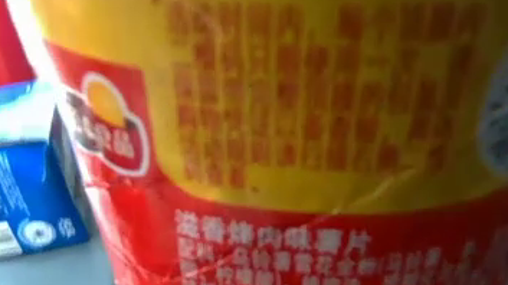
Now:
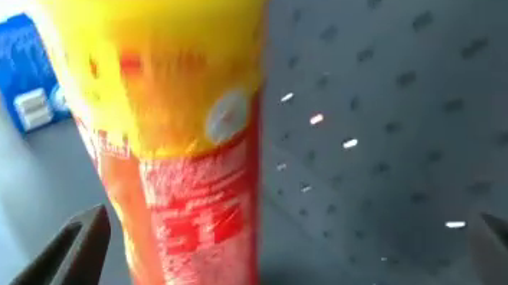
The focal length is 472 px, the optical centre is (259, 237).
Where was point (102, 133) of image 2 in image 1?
moved
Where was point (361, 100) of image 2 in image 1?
out of view
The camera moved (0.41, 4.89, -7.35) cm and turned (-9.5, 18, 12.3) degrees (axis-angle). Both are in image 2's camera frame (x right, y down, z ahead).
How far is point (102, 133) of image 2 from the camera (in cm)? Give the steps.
Match in image 1: it moved, so can't triangulate
Depth ≈ 15.0 cm
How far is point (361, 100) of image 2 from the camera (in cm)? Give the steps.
Match in image 1: out of view, so can't triangulate
Depth ≈ 24.9 cm
